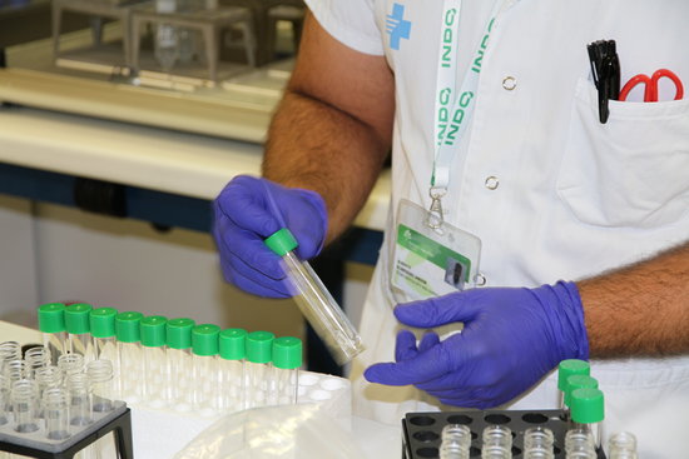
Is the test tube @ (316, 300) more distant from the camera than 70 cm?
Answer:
yes
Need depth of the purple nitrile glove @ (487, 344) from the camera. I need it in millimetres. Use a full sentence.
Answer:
Seen from the camera, the purple nitrile glove @ (487, 344) lies at a depth of 1338 mm.
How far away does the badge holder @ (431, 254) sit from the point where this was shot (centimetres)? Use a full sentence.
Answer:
The estimated depth of the badge holder @ (431, 254) from the camera is 151.9 cm.
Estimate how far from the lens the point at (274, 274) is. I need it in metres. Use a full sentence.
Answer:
Measured from the camera, the point at (274, 274) is 1.442 m away.
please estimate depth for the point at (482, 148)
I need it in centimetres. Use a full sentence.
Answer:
Along the camera's viewing axis, the point at (482, 148) is 146.3 cm out.
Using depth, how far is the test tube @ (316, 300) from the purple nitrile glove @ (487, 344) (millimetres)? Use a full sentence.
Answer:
Measured in 3D, the distance from the test tube @ (316, 300) to the purple nitrile glove @ (487, 344) is 159 mm.
